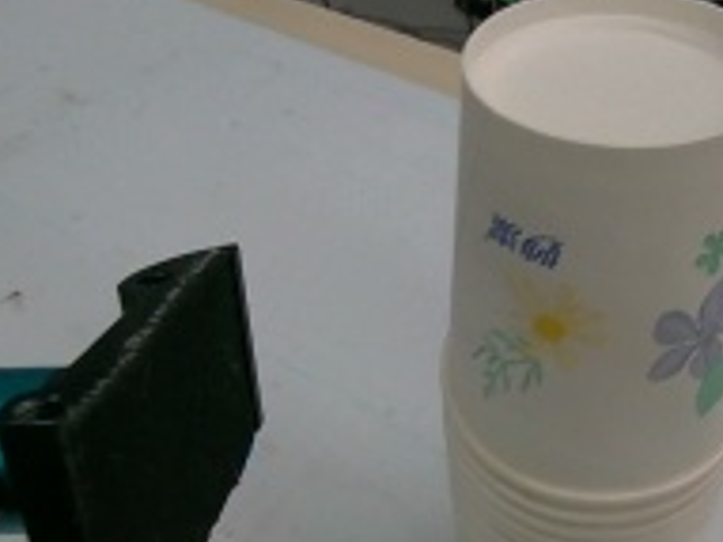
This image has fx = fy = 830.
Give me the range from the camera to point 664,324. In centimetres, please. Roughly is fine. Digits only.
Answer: 14
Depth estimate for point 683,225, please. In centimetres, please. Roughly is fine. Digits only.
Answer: 13
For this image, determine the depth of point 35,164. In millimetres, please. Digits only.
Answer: 482
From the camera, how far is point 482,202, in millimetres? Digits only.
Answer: 141
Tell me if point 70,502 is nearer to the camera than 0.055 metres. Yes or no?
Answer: no
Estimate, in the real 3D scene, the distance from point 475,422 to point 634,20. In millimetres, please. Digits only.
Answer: 88
